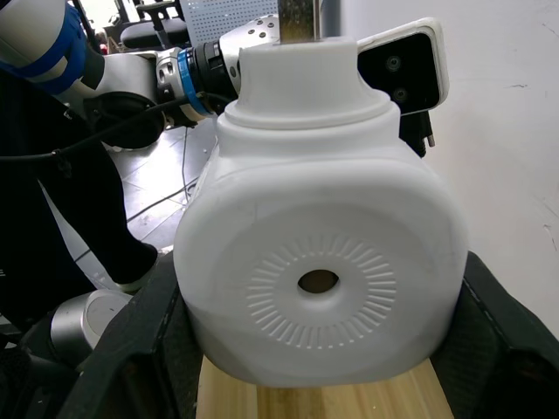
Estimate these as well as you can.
Guess how far pixel x=198, y=104 is from the lens.
(A) 14.7 cm (B) 27.4 cm
-> (B) 27.4 cm
How far is pixel x=198, y=104 away from pixel x=296, y=246?
(A) 23.9 cm (B) 43.2 cm (C) 13.3 cm
-> (A) 23.9 cm
From where this photo was taken, how far away is pixel x=310, y=310?
(A) 22.9 cm (B) 10.5 cm (C) 7.1 cm (D) 15.5 cm
-> (C) 7.1 cm
camera to pixel x=245, y=262 distance pls
(A) 6.5 cm (B) 13.4 cm
-> (A) 6.5 cm
Is pixel x=289, y=374 out past 10 cm from the camera?
(A) Yes (B) No
-> (B) No
How far away does pixel x=296, y=246 sit from the point where this was shot?
(A) 3.9 cm (B) 6.4 cm
-> (B) 6.4 cm
